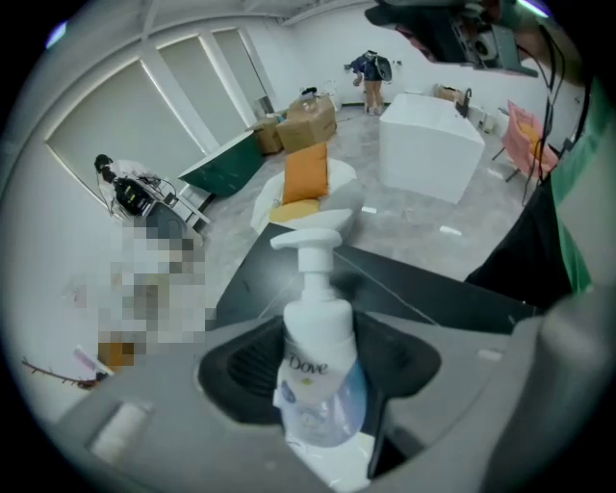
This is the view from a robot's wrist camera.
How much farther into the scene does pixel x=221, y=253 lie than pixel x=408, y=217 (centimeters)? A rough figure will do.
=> ~36cm
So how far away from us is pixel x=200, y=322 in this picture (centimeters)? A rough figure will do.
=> ~100cm
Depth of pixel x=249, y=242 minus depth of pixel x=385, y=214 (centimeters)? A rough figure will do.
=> ~24cm
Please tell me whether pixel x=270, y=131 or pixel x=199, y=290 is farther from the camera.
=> pixel x=270, y=131
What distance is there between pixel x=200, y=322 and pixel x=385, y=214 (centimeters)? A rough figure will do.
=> ~180cm
